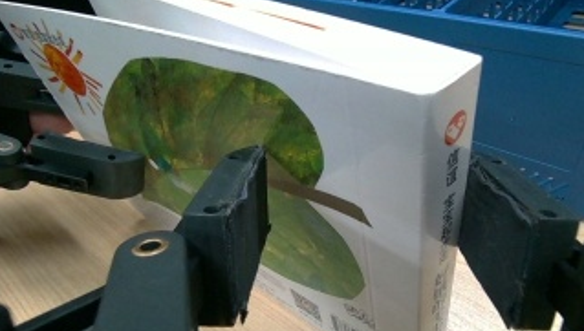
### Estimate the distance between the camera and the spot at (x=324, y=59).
I'd say 7.8 centimeters.

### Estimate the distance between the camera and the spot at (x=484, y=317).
I'd say 15.7 centimeters.

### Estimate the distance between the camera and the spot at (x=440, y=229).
I'd say 8.4 centimeters.

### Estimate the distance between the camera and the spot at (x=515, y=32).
I'd say 15.2 centimeters.

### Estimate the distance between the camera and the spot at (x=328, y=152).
I'd say 8.4 centimeters.

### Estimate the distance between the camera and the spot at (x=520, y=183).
I'd say 7.8 centimeters.

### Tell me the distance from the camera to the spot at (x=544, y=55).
14.9 centimeters or so.

